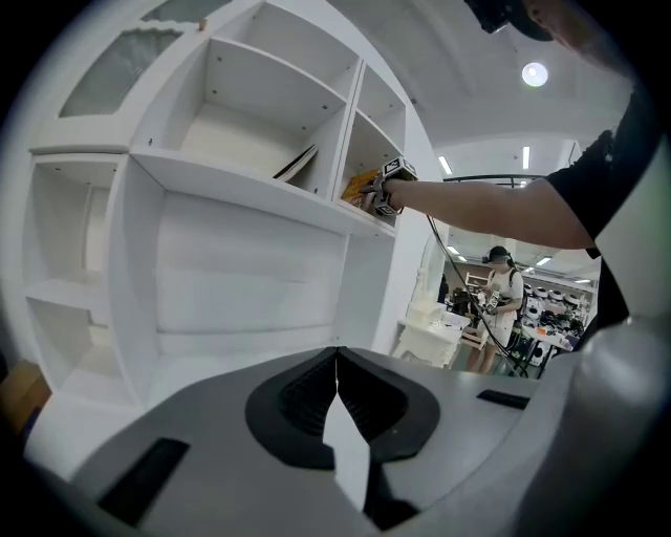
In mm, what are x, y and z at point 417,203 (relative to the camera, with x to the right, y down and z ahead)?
(201, -160, 344)

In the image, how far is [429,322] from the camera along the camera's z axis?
1195 millimetres

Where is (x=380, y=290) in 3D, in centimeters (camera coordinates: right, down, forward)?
(16.4, 7.4, 56.4)

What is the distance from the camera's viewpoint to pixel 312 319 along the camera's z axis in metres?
0.671

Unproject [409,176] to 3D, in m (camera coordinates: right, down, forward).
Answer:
(0.216, -0.271, 0.398)

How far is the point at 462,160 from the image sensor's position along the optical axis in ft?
10.617

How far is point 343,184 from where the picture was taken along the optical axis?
2.123 feet

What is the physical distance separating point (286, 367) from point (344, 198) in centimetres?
66.4

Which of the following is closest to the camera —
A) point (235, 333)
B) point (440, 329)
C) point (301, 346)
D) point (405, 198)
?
point (405, 198)

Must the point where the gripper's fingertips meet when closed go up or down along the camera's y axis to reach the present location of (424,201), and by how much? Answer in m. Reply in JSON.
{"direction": "up", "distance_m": 0.213}

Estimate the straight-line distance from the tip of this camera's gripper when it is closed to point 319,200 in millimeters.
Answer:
303

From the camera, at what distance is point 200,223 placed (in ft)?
1.226

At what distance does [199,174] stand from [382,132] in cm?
52.8

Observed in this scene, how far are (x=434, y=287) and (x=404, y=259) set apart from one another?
92.0 cm

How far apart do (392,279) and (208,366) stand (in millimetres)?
1033

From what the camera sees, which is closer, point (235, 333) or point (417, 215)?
point (235, 333)

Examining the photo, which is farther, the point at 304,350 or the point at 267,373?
the point at 304,350

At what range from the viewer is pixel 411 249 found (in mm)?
1128

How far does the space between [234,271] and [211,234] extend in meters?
0.134

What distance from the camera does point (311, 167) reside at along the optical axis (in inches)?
16.31

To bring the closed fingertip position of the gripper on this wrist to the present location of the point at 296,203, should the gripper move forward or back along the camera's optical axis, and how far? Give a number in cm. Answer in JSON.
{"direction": "forward", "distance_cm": 25.3}

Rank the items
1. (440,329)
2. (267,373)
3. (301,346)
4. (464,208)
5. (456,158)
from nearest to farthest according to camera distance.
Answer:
(267,373)
(464,208)
(301,346)
(440,329)
(456,158)

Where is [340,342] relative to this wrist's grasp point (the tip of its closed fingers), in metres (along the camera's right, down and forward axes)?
(0.016, 0.284, 0.585)

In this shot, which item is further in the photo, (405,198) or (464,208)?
(405,198)

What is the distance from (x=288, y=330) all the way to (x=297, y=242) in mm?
352

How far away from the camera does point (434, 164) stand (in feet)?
4.202

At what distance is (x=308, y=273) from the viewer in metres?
0.627
